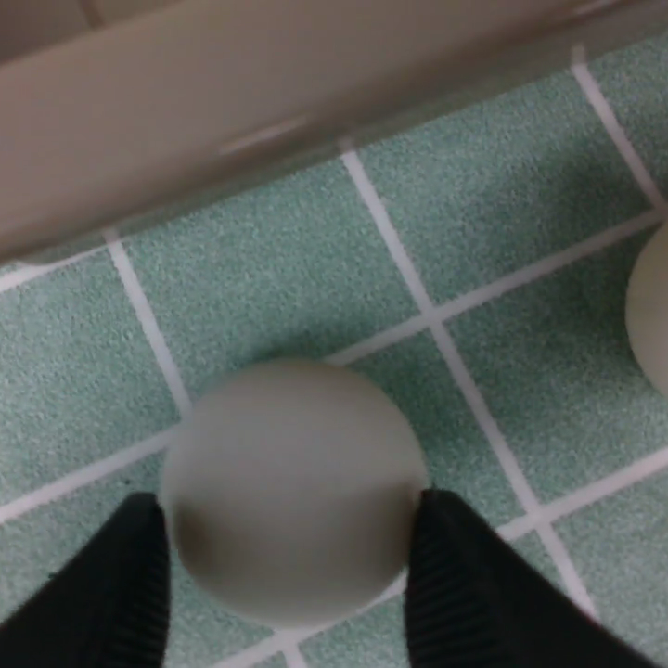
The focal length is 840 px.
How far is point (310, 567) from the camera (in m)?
0.108
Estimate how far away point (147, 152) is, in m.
0.067
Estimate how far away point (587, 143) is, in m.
0.159
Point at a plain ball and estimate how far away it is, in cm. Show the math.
Pixel: (293, 481)
Opposite edges: (256, 622), (325, 365)
Apparent size = √((325 - 256)² + (622 - 365)²) = 266 px
True size ≈ 3.7 cm
Distance = focal length · true size / apparent size = 840 · 3.7 / 266 = 11.7 cm
